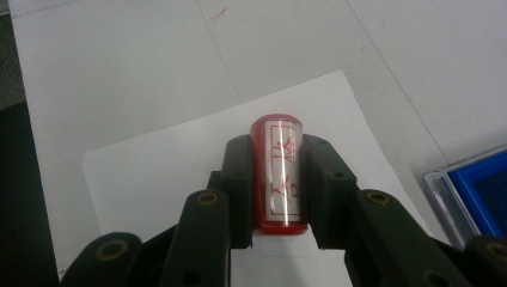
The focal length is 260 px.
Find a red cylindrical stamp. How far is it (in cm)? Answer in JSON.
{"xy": [276, 128], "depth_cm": 9.7}
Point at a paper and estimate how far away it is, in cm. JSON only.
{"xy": [145, 171], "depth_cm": 12.9}
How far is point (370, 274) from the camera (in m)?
0.064
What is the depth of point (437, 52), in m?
0.160
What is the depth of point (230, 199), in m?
0.077
